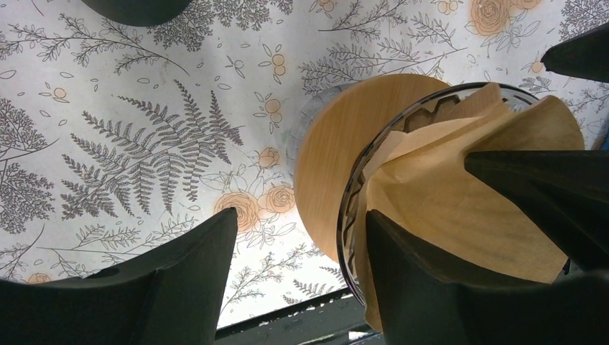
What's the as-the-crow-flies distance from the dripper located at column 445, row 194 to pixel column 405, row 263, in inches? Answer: About 2.9 in
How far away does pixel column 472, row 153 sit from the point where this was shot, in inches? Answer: About 5.7 in
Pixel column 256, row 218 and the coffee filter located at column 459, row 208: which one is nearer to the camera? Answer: The coffee filter located at column 459, row 208
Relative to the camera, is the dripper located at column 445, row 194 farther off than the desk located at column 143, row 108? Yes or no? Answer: No
